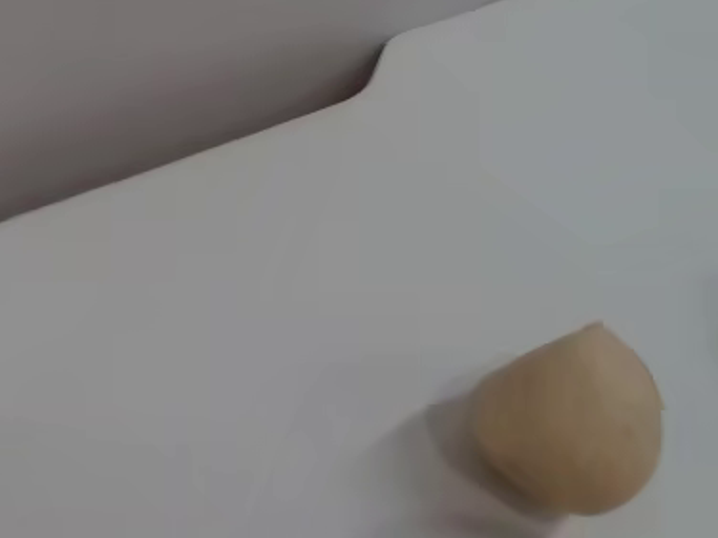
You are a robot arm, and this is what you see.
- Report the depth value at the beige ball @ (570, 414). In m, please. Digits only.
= 0.327
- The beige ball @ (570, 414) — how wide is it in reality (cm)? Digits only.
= 5.3
